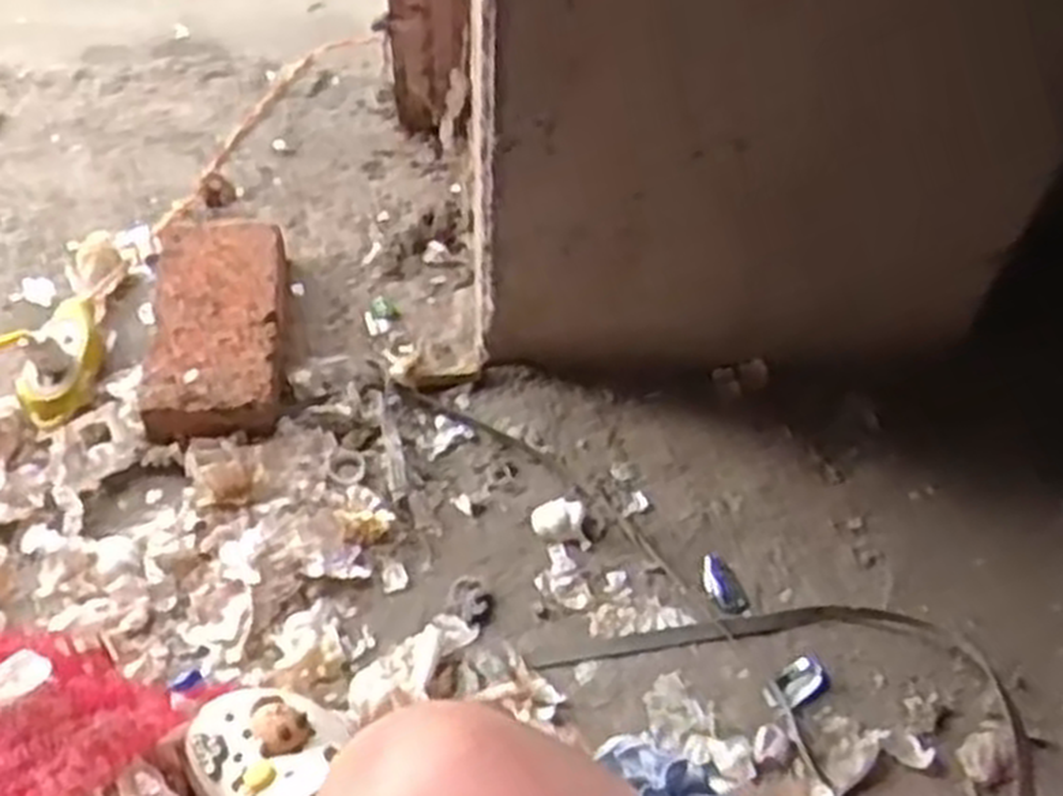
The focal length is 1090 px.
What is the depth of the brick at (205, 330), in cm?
102.4
